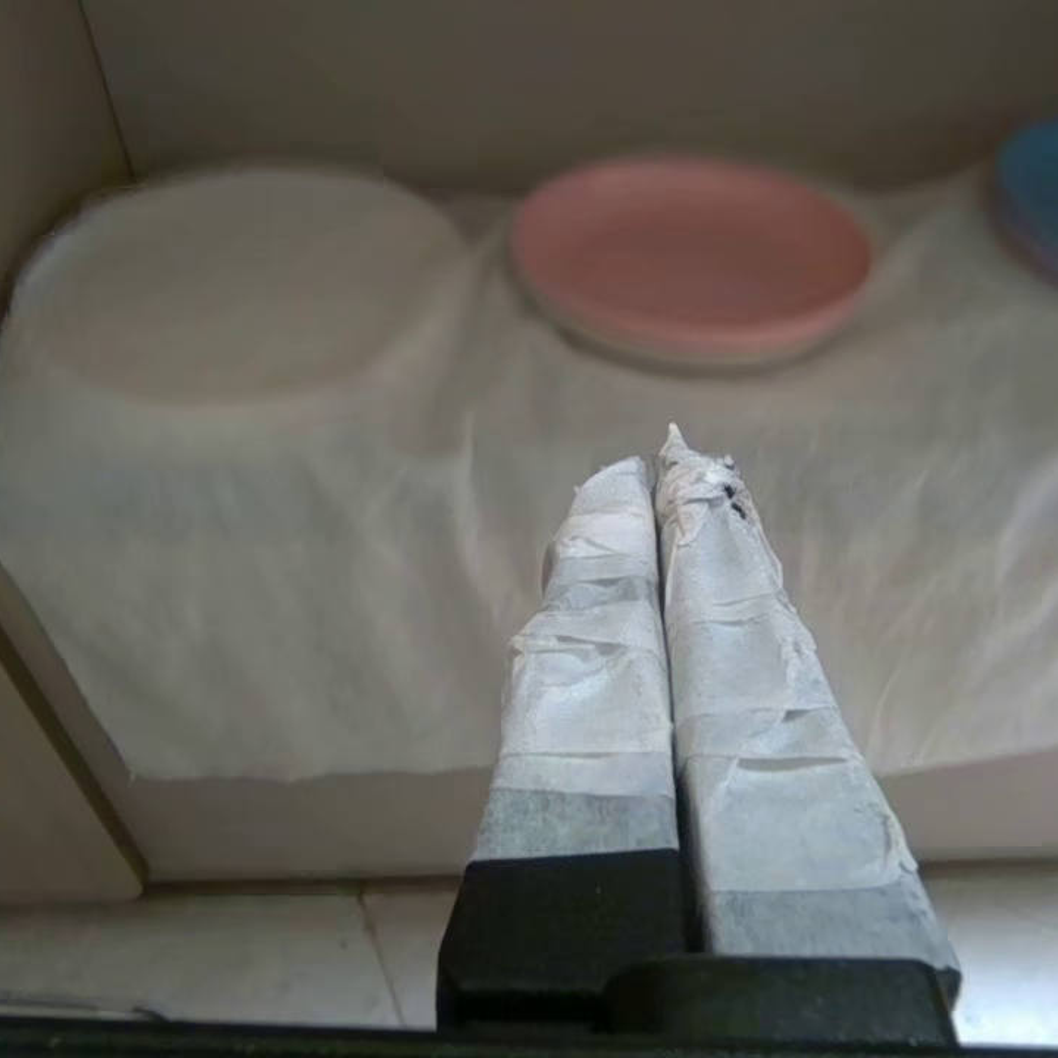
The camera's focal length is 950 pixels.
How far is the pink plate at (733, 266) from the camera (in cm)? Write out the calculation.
True size ~ 18.2 cm
Opposite edges: (515, 231), (862, 288)
Size in pixels = sqrt((862 - 515)**2 + (288 - 231)**2) = 352 px
Distance = focal length * true size / size in pixels = 950 * 18.2 / 352 = 49.1 cm
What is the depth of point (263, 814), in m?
0.644
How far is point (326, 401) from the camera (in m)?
0.444
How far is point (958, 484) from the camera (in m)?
0.456
